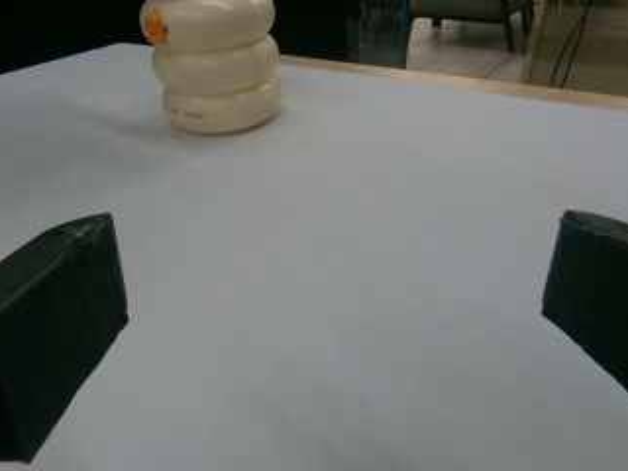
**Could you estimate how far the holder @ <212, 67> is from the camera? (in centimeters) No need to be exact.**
31

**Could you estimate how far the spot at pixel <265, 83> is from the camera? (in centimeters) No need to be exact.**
35

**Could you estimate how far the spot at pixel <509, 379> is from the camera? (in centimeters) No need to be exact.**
16

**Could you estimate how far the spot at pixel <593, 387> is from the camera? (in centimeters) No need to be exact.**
15

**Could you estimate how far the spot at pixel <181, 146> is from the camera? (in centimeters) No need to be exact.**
34

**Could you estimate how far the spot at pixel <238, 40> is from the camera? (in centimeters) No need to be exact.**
31

